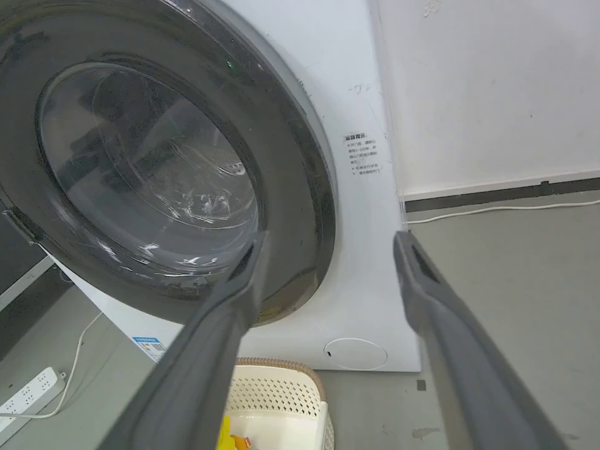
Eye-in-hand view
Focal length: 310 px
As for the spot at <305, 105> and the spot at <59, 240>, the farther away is the spot at <59, 240>.
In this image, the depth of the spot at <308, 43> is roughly 26 centimetres.
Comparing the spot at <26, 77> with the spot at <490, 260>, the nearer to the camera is the spot at <26, 77>.
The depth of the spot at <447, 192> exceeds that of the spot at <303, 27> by 62 centimetres.
